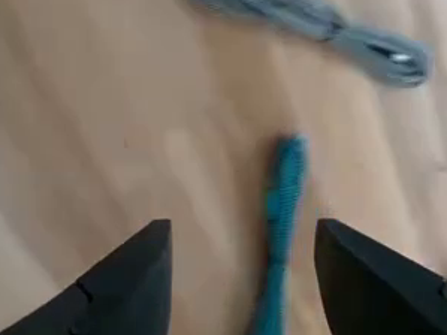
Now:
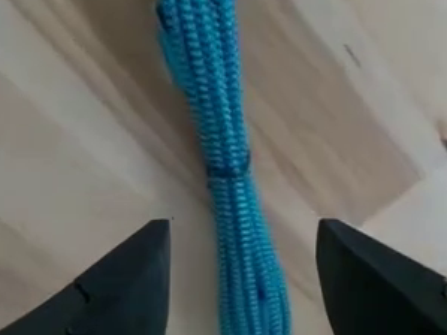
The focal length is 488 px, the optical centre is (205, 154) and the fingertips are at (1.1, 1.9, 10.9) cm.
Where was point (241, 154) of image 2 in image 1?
[289, 249]
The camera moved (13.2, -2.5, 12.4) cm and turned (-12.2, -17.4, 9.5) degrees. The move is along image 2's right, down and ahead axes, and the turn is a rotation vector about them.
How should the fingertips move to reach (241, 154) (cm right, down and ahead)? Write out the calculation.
Same point in image 1: (289, 249)
Lens distortion: small
Without the rotation = (289, 249) rotated by (12.2, 17.4, -9.5) degrees = (460, 118)
Shift in x = 460 - 241 = 219 px
Pixels from centre = 460 - 205 = 255 px
Depth = (focal length * move right - pixels from centre * move ahead) / shift = (488 * 13.2 - 255 * 12.4) / 219 = (6441.6 - 3162) / 219 = 3279.6 / 219 = 15.0 cm
Right of the camera = (x - centre x) * depth / focal length = (241 - 205) * 15.0 / 488 = 1.1 cm
Down from the camera = (y - centre y) * depth / focal length = (154 - 154) * 15.0 / 488 = 0.0 cm
Offset = (right, down, depth) - fingertips = (1.1, 0.0, 15.0) - (1.1, 1.9, 10.9) = (0.0, -1.9, 4.1) cm
Between the fingers? no
